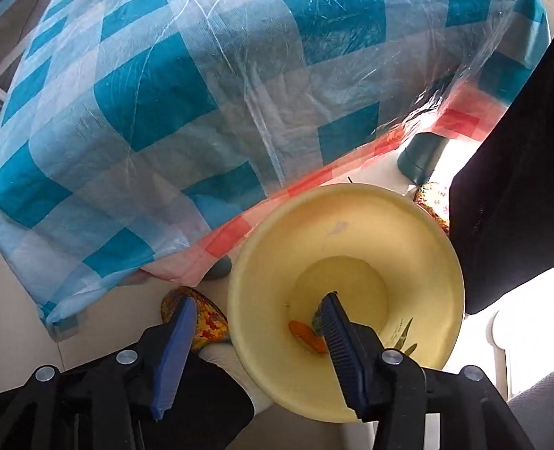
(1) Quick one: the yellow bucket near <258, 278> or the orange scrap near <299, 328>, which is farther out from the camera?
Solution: the orange scrap
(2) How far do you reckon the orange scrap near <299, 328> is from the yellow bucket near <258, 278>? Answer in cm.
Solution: 18.2 cm
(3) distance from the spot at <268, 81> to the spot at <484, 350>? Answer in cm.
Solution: 55.1 cm
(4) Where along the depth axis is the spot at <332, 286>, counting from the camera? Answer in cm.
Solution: 46.2 cm
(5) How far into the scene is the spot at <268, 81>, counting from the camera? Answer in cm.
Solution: 14.5 cm
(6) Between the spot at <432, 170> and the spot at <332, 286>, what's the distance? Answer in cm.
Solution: 27.6 cm
